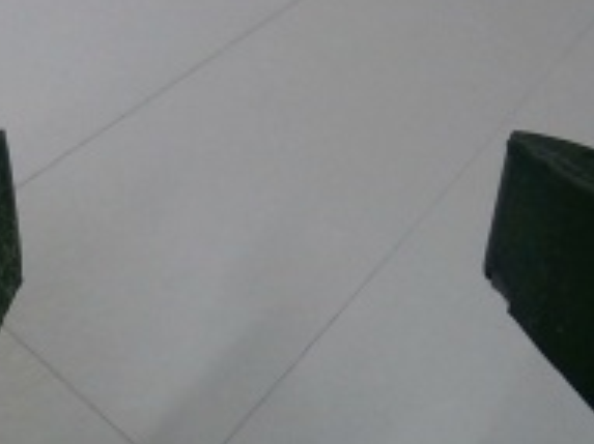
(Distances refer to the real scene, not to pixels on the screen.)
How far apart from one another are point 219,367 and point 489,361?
0.222ft

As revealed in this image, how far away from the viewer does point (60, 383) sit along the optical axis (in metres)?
0.149

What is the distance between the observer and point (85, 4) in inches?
9.59

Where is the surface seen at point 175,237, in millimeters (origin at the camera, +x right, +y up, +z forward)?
(-33, -4, 182)

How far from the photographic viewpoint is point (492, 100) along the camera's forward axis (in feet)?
0.801

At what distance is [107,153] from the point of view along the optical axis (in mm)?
197

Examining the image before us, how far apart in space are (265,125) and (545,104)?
10.1 cm

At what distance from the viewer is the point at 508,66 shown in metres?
0.259

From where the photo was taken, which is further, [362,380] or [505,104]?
[505,104]

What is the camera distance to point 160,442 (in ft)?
0.476

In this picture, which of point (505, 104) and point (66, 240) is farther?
point (505, 104)

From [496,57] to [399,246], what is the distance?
10.5 centimetres

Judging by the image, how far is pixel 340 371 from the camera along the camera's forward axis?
0.165 meters

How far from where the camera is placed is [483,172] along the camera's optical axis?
0.220 m

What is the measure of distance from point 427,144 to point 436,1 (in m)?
0.087

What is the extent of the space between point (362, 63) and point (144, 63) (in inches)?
3.04

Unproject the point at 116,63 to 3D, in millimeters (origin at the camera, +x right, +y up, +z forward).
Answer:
(-62, 54, 224)

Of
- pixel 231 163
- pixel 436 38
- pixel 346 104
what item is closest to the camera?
pixel 231 163

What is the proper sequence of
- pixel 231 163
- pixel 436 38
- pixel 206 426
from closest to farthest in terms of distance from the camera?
pixel 206 426, pixel 231 163, pixel 436 38

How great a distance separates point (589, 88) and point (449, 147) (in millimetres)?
69

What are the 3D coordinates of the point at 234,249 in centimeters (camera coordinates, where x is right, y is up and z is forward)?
(-1.7, -0.8, 18.3)

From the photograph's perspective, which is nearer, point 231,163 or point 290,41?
point 231,163

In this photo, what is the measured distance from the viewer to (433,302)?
18.3 centimetres
